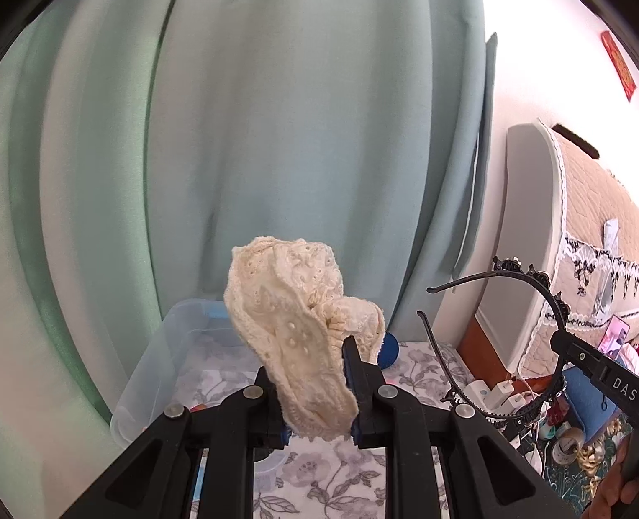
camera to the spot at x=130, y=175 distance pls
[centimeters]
29.8 cm
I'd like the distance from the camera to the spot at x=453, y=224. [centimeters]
42.7 cm
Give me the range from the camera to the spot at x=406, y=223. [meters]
0.409 m
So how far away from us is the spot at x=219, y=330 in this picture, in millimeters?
446 mm
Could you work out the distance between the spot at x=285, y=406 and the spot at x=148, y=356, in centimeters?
32.4 cm
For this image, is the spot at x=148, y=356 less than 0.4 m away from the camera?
yes
